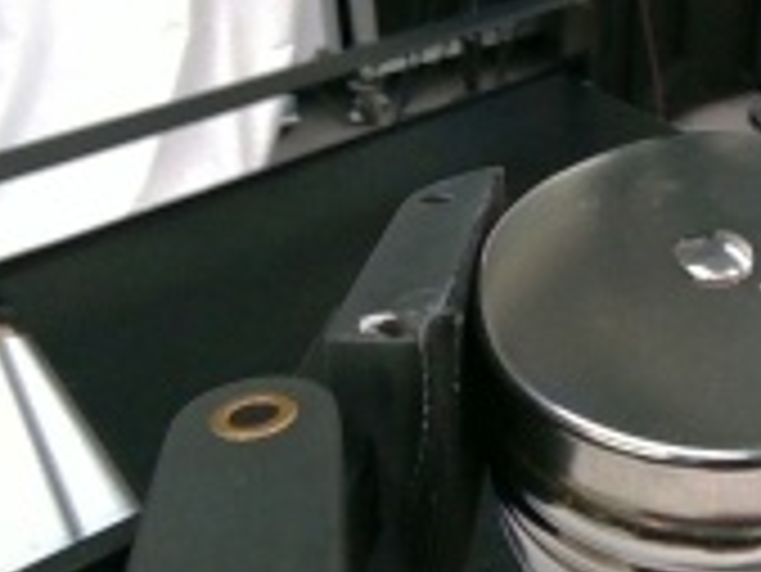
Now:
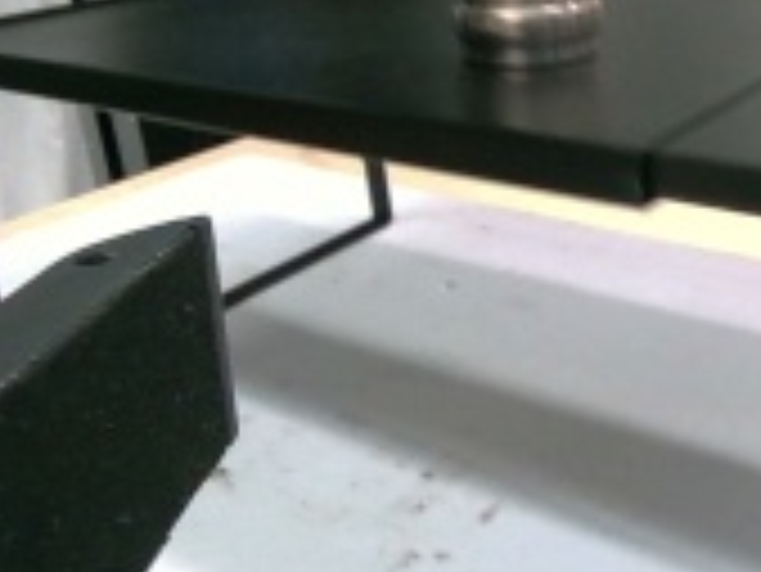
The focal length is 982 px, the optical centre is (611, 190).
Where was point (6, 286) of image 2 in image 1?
hidden
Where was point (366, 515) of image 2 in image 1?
out of view
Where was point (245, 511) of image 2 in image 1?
out of view
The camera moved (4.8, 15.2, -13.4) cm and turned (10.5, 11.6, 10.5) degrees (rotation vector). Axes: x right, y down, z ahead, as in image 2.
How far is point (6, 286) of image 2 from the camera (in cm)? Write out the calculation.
In image 1: hidden, so can't triangulate
Depth by eye: about 50.0 cm
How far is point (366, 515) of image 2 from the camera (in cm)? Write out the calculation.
In image 1: out of view, so can't triangulate
Depth by eye: about 31.9 cm
